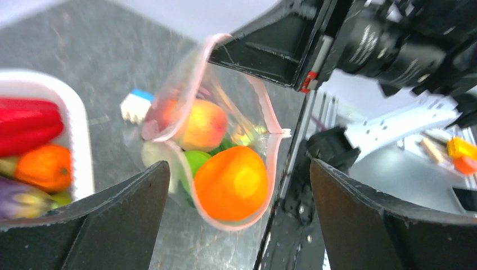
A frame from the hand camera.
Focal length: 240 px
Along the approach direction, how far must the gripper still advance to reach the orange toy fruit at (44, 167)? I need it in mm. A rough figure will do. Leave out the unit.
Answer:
91
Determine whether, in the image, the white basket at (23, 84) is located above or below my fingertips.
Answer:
above
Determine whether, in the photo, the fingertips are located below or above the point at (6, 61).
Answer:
below
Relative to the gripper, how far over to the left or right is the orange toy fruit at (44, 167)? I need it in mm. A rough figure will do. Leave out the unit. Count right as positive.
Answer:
-259
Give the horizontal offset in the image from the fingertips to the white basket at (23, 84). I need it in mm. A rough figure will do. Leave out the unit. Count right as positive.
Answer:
-290
